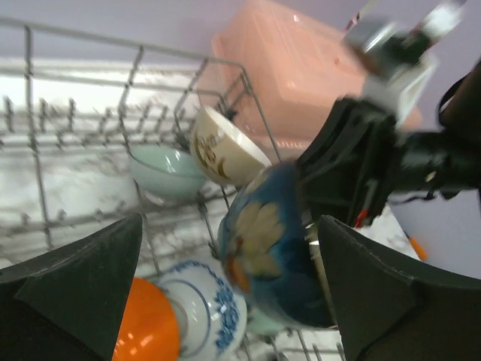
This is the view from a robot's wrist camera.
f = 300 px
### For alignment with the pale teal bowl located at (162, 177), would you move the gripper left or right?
left

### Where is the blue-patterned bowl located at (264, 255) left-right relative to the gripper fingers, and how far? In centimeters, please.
right 2.0 centimeters

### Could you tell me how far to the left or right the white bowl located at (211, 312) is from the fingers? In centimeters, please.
left 2.4 centimeters

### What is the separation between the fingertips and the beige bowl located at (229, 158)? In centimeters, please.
20.2 centimeters

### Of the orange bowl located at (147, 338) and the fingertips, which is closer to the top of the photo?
the fingertips

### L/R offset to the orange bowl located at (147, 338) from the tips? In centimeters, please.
left 7.6 centimeters

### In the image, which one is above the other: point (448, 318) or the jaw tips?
the jaw tips

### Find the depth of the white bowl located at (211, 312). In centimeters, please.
28.8 centimeters

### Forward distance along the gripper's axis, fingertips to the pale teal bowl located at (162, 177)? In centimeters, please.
15.2 centimeters

